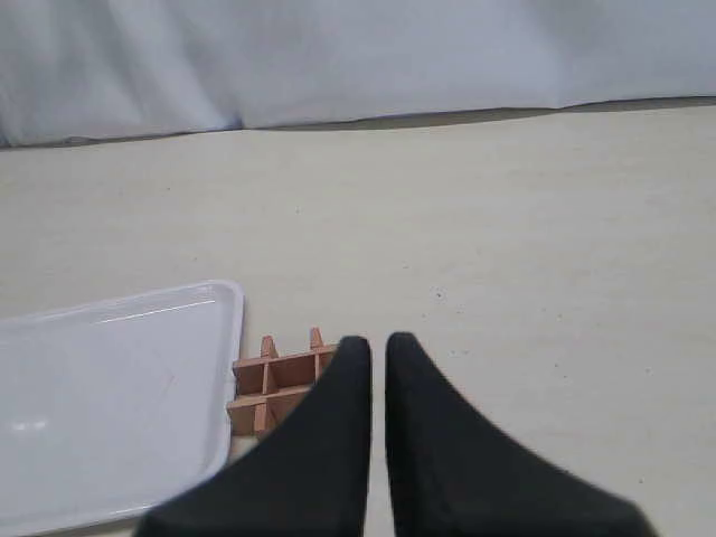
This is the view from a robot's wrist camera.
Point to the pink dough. This photo doesn't show any pink dough.
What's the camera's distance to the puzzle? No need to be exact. 36 cm.
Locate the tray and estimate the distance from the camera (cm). [113, 404], 36 cm
